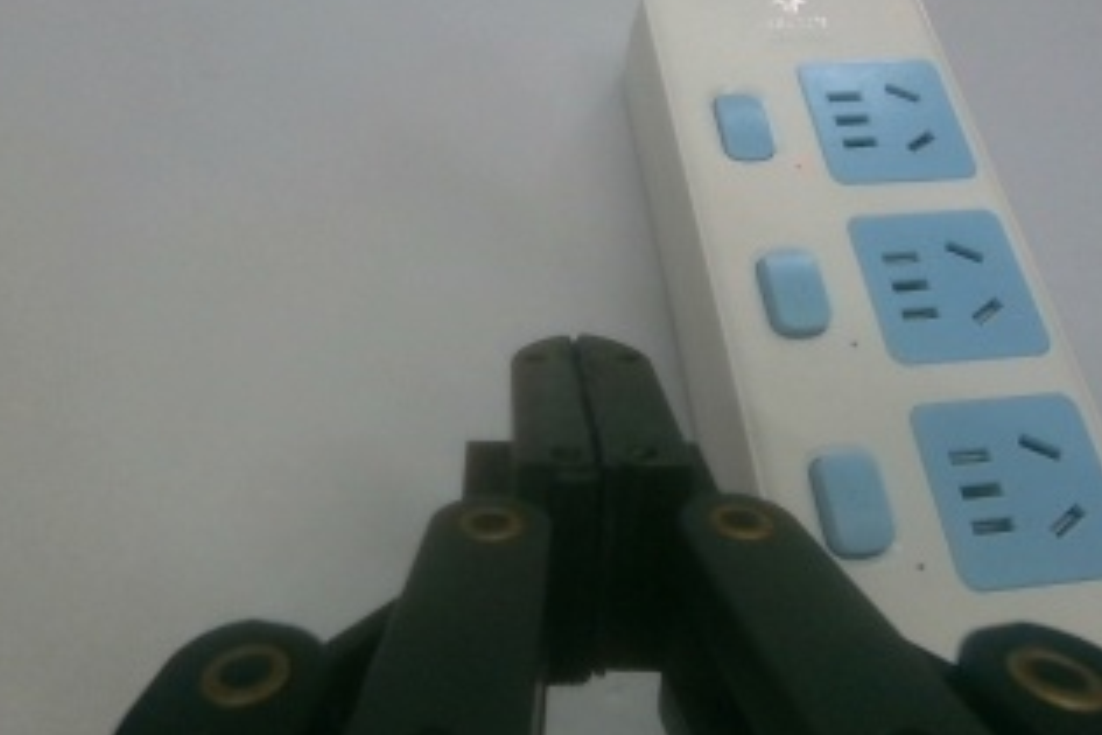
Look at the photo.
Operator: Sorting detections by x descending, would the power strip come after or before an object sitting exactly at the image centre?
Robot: Before.
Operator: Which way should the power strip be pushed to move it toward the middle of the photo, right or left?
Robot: Left.
